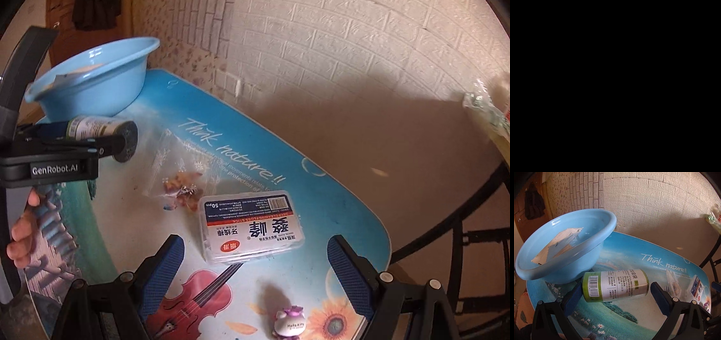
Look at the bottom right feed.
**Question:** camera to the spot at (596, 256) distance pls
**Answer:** Depth: 14.7 cm.

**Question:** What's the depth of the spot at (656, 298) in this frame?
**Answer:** About 8.4 cm from the camera.

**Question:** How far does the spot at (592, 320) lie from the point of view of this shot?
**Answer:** That's 9.8 cm.

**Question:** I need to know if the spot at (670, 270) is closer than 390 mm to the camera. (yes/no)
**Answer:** yes

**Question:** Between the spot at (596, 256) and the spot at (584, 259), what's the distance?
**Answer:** That's roughly 4.2 cm.

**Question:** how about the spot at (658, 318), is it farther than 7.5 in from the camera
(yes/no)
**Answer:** no

